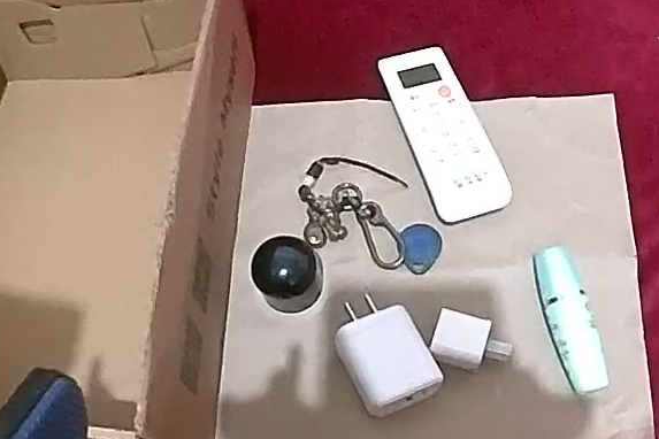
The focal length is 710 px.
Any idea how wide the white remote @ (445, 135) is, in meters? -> It's about 0.049 m across.
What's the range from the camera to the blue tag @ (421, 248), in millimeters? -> 425 mm, roughly.
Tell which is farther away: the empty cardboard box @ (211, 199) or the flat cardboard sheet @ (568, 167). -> The flat cardboard sheet is farther.
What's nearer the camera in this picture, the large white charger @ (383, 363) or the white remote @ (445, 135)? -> The closer one is the large white charger.
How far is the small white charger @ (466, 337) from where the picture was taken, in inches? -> It's about 14.8 in away.
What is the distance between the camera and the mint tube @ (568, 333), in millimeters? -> About 382 mm.
